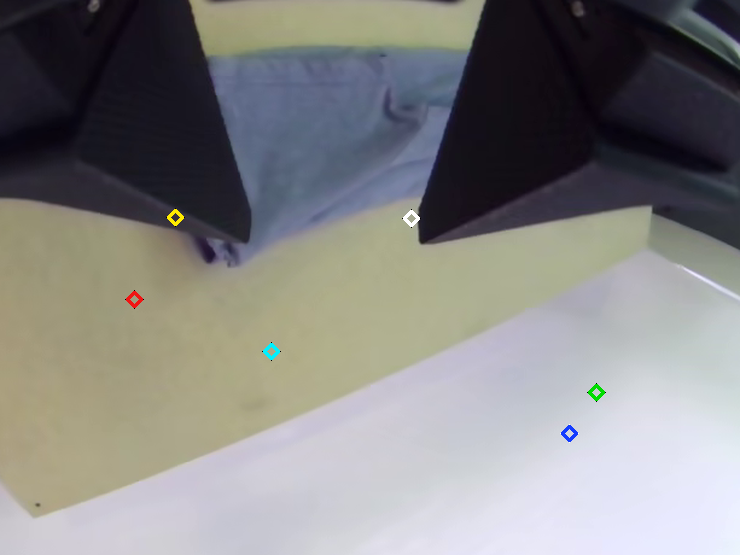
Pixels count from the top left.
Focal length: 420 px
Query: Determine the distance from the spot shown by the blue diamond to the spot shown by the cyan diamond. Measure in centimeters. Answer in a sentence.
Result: That's roughly 44.2 cm.
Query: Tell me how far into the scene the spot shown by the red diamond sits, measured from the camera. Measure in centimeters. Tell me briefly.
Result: 31.4 cm, roughly.
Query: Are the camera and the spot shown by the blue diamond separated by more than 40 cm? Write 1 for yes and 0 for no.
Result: 1
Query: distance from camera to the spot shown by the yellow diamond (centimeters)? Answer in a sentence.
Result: The depth is 7.0 cm.
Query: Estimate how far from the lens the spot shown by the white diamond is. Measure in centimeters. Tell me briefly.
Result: Somewhere near 44.1 cm.
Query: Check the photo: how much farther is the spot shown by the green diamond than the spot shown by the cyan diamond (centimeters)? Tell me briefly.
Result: Close to 19.6 cm.
